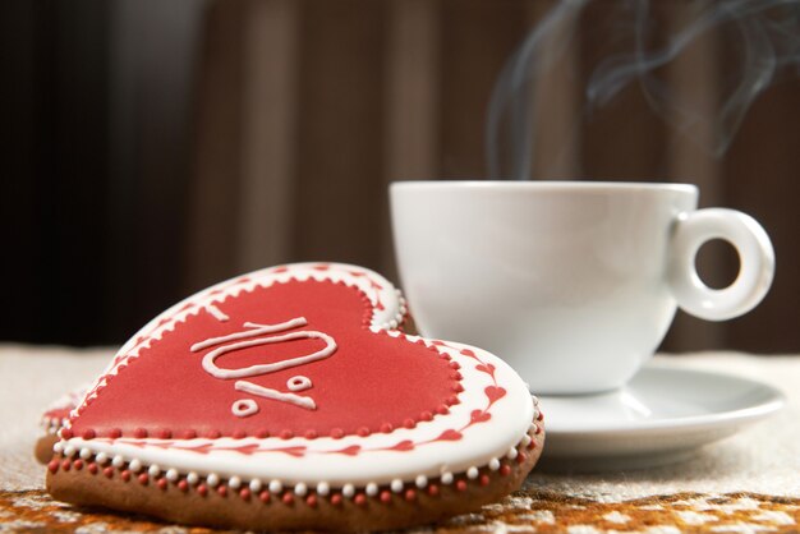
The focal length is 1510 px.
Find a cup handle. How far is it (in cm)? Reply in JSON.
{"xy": [748, 263], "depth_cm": 47.1}
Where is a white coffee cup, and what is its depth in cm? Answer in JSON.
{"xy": [566, 270], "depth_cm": 46.0}
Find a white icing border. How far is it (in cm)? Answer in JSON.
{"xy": [325, 447], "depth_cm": 36.4}
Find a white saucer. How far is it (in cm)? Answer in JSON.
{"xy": [652, 418], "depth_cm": 46.5}
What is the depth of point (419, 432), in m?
0.368
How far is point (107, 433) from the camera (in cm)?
37.6
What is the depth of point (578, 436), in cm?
41.4
